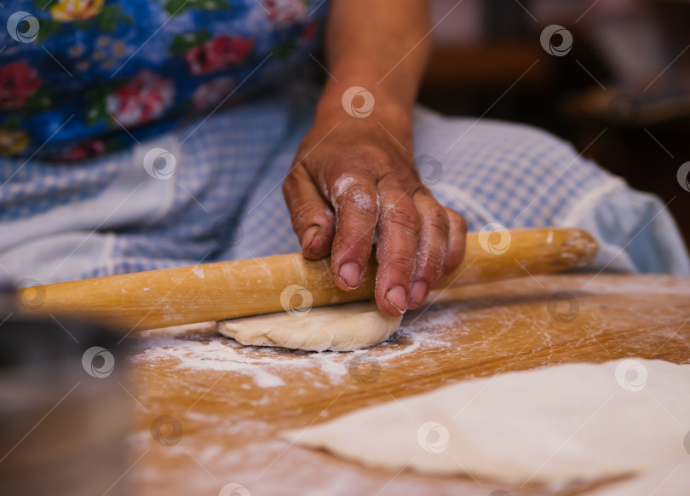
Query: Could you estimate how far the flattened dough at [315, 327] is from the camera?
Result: 57 cm.
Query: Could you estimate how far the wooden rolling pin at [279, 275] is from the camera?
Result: 59 cm.
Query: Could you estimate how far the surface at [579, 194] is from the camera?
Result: 76 cm.
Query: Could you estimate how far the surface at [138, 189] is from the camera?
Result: 73 cm.
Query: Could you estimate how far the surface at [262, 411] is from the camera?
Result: 48 cm.
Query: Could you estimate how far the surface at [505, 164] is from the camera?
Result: 78 cm.
